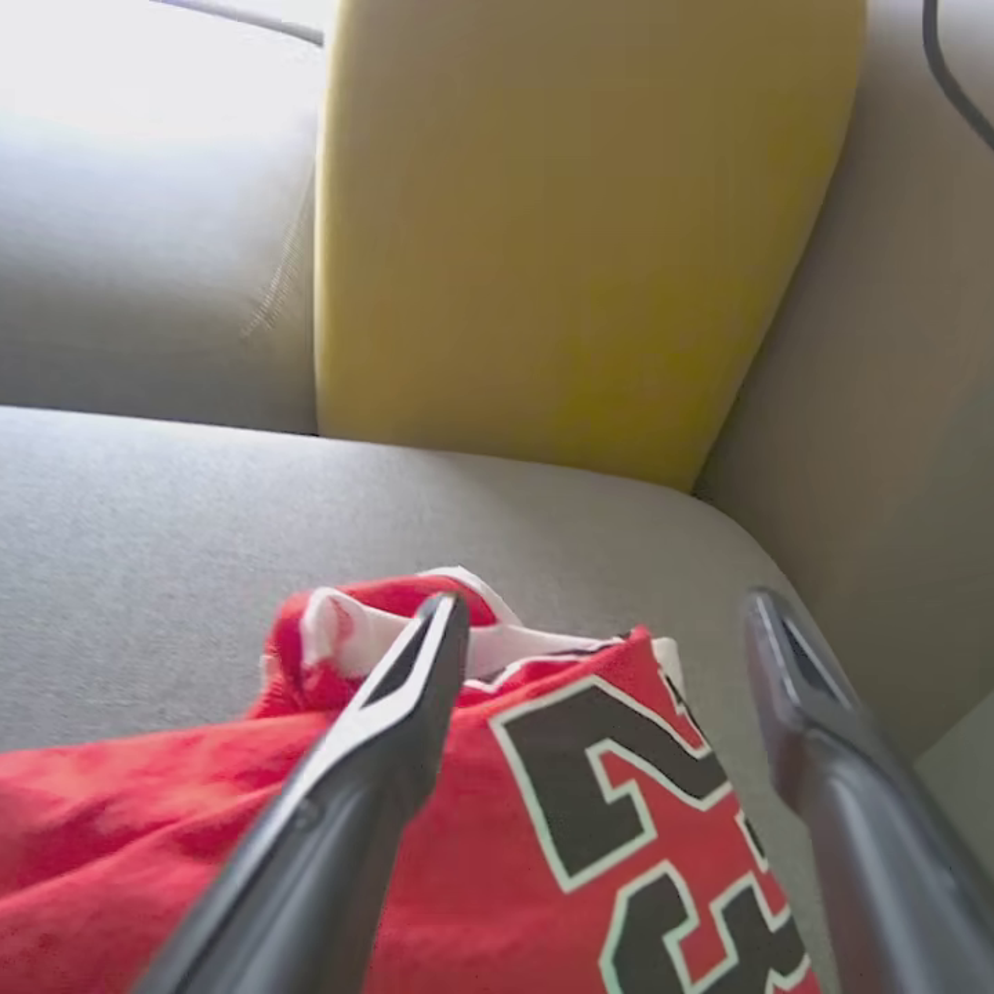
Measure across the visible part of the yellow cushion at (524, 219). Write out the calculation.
Physical span: about 28.9 cm
Edges: (319, 199), (801, 247)
Apparent span = sqrt((801 - 319)^2 + (247 - 199)^2) = 484 px
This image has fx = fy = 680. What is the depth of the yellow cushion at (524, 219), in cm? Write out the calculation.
Depth = focal length * physical span / apparent span = 680 * 28.9 / 484 = 40.6 cm
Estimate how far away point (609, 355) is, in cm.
44.1
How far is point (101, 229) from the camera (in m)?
0.53
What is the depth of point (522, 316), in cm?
42.3
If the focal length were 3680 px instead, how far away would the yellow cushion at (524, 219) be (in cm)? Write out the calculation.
Depth = focal length * physical span / apparent span = 3680 * 28.9 / 484 = 219.7 cm
